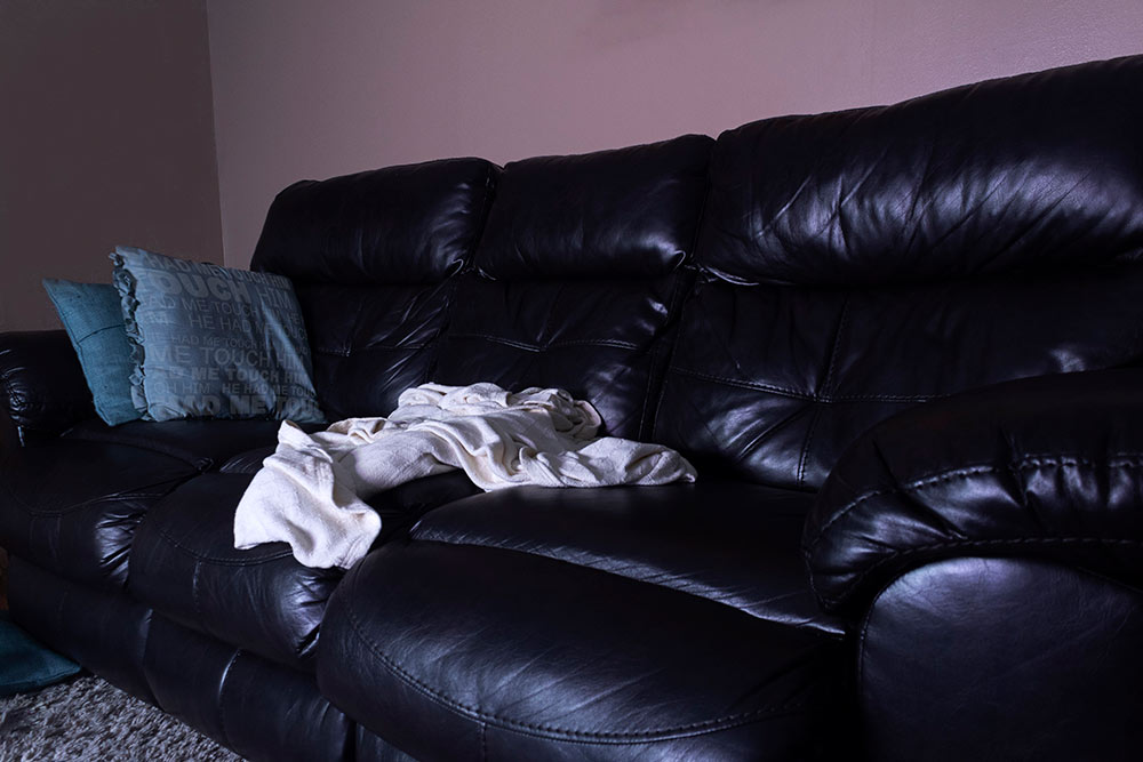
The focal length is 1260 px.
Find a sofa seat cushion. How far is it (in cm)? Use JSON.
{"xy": [658, 539], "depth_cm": 152.5}
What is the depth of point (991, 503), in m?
1.21
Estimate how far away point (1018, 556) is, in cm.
124.2
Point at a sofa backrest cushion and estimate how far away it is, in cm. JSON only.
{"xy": [582, 278], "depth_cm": 235.3}
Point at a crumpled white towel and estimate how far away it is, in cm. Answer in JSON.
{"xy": [426, 448], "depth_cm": 186.1}
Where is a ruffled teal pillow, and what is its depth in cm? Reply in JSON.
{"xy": [214, 341], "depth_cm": 244.7}
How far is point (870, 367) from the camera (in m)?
1.90
